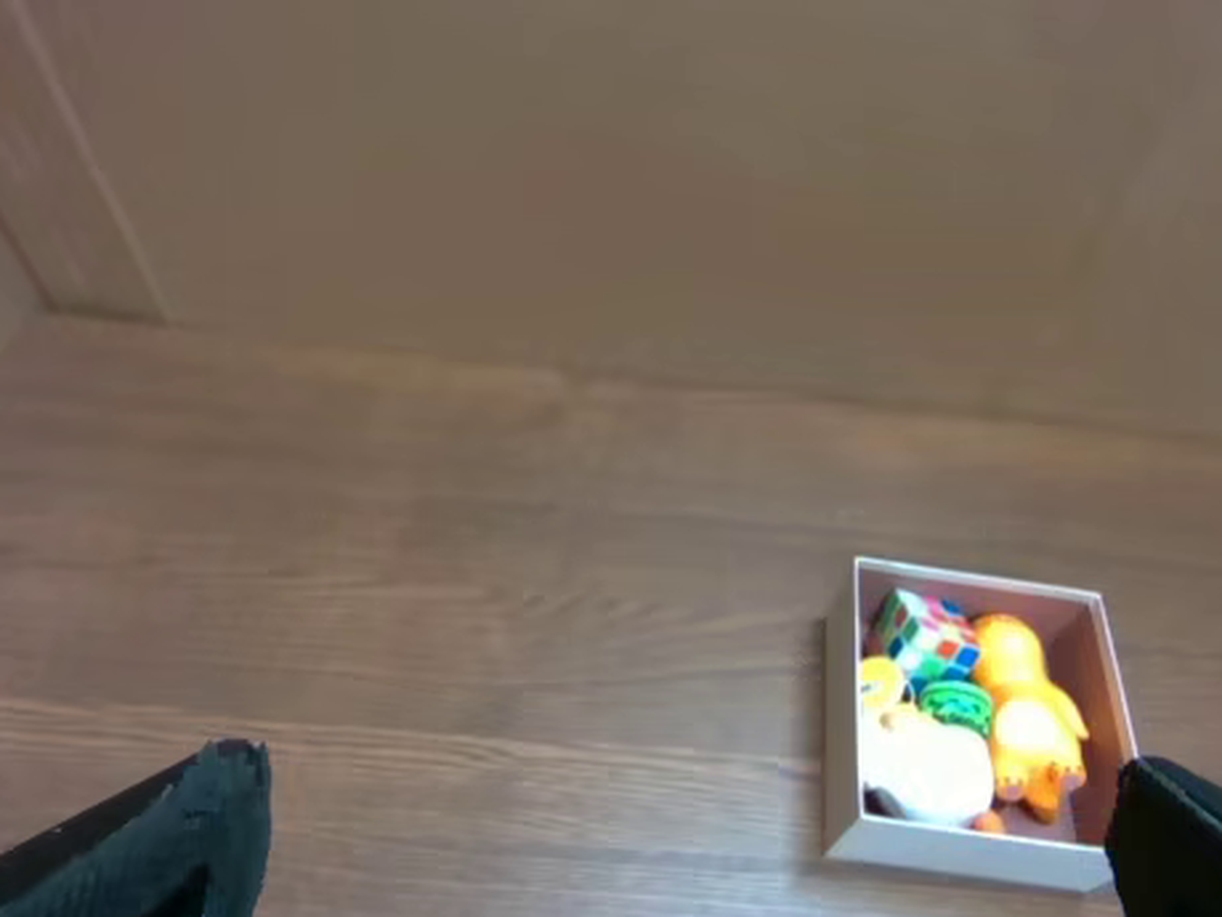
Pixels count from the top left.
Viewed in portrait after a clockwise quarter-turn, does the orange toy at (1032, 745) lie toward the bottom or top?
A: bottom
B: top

A: bottom

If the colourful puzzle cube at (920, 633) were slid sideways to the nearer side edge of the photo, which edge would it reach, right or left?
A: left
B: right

B: right

